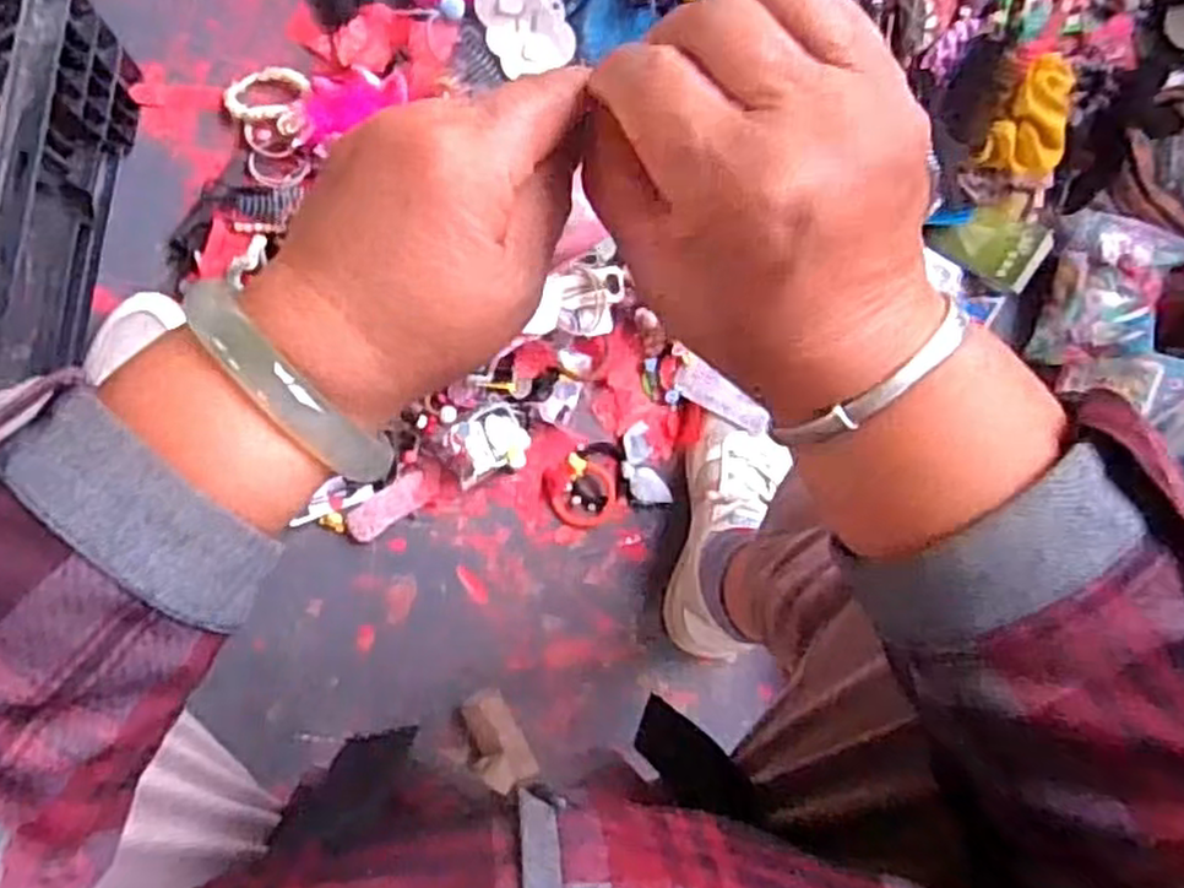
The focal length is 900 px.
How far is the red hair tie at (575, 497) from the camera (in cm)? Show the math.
Opposite edges: (577, 455), (577, 530)
Physical size ≈ 6.2 cm
Apparent size = 530 - 455 = 75 px
Depth = focal length × physical size / apparent size = 900 × 6.2 / 75 = 74.4 cm
